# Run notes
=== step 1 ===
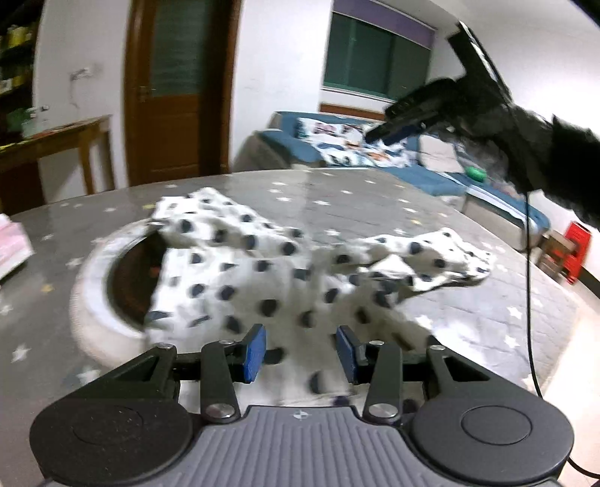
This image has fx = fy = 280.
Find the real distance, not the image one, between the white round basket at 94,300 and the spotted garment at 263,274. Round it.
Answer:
20 cm
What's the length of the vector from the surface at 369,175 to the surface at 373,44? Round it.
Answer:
307 cm
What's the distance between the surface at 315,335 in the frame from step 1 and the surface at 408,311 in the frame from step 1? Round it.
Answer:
12 cm
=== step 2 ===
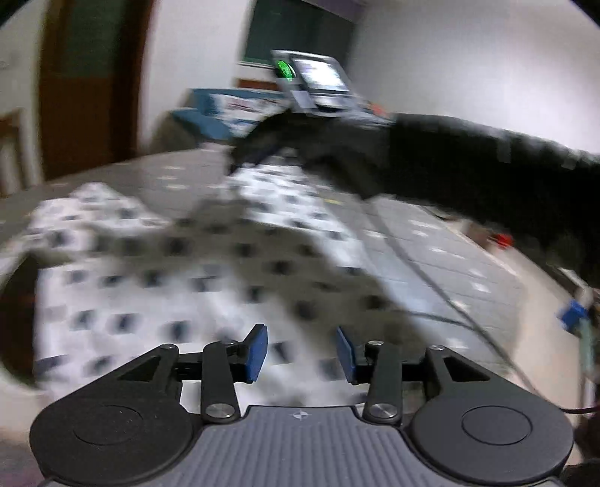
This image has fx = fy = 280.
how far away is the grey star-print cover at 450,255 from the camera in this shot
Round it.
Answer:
38 cm
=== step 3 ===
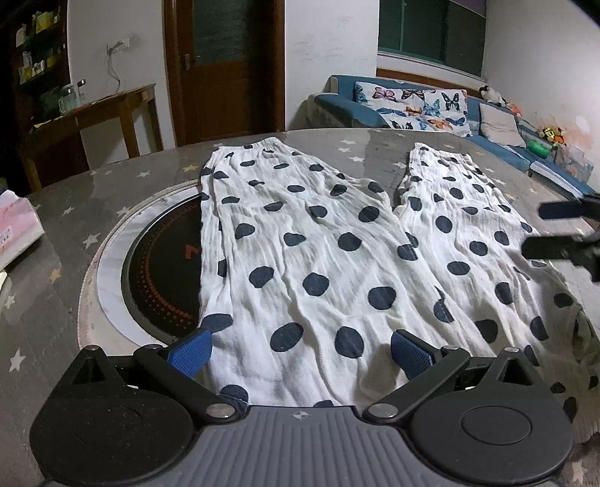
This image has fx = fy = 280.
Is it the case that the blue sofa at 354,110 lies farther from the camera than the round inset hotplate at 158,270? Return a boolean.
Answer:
True
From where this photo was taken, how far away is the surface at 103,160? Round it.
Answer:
167 cm
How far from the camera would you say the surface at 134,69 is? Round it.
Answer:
135 cm
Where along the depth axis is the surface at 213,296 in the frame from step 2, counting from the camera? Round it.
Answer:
22 cm
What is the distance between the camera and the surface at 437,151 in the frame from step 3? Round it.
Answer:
43 cm
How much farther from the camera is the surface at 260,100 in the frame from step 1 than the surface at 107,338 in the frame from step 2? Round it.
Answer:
177 cm
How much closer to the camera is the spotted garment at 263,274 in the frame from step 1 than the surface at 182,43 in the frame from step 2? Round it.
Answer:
111 cm
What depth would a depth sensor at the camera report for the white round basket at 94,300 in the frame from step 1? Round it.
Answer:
25 cm
